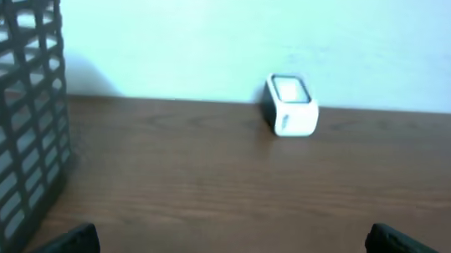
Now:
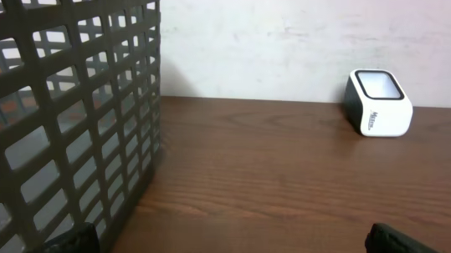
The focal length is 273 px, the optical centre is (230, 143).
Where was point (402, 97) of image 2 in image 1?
[309, 101]
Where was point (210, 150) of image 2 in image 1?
[129, 155]
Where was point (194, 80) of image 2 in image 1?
[113, 79]
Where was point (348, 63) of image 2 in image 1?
[265, 67]
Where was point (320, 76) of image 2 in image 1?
[241, 78]
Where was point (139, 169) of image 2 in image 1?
[43, 182]
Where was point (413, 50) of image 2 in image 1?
[319, 58]
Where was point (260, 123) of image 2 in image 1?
[182, 125]
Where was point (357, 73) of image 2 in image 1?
[273, 77]
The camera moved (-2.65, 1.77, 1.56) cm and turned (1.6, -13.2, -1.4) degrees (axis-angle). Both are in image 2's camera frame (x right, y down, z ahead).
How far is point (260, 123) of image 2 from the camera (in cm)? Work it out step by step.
Same point in image 1: (182, 125)
Lens distortion: small
With the camera's turn undone = (182, 125) rotated by (-1.6, 13.2, 1.4) degrees = (246, 132)
Disparity in x = 246 - 260 = -14 px
Pixels from centre = 246 - 230 = 16 px
Depth = (focal length * move right - pixels from centre * move ahead) / disparity = (273 * (-2.65) - 16 * 1.56) / (-14) = (-723.45 - 24.96) / (-14) = -748.41 / (-14) = 53.5 cm
